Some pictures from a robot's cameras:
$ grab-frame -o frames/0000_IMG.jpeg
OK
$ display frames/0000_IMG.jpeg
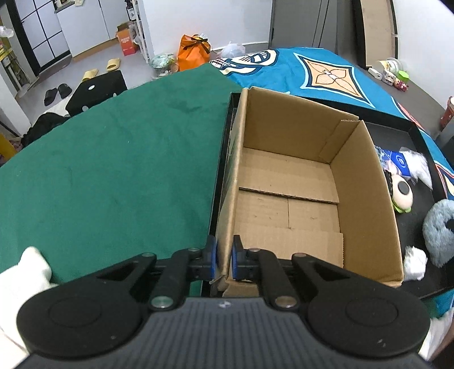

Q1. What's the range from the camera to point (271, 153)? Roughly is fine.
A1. 279 mm

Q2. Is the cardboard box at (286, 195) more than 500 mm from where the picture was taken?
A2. No

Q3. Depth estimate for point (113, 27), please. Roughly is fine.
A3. 1522 mm

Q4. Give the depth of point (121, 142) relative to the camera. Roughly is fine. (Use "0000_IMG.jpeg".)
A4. 333 mm

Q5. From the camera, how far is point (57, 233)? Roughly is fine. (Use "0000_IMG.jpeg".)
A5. 249 mm

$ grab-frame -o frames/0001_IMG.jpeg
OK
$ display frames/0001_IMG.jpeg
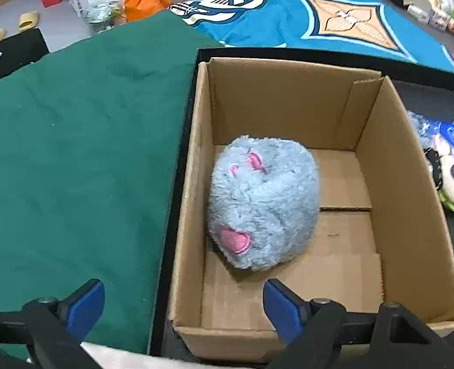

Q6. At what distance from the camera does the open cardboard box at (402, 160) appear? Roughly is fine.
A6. 208 mm

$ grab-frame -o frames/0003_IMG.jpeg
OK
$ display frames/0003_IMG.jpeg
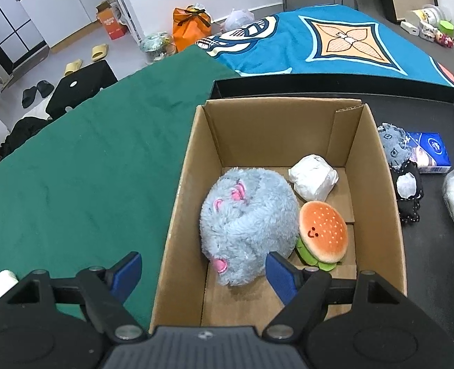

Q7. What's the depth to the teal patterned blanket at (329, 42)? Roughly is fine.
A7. 409 mm

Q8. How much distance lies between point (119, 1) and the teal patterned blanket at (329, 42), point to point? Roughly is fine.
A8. 1322 mm

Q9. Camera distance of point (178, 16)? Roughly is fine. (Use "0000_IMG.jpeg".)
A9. 933 mm

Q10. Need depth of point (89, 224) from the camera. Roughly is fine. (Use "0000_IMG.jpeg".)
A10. 257 mm

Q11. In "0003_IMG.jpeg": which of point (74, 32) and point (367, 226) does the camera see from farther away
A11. Point (74, 32)

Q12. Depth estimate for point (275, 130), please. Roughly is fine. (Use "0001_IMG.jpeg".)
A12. 288 mm

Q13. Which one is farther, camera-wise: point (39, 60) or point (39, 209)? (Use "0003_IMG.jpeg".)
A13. Point (39, 60)

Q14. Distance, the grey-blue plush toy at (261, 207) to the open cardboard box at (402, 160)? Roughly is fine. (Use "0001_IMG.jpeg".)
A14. 113 mm

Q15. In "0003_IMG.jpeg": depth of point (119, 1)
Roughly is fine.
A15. 1115 mm

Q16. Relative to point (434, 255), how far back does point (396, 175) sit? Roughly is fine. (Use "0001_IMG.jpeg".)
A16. 58 mm

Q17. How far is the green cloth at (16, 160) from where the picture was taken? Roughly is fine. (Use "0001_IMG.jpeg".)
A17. 311 mm

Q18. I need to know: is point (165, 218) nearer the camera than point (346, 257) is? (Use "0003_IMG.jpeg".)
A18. No

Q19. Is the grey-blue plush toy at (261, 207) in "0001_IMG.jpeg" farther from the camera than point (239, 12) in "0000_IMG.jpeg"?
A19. No

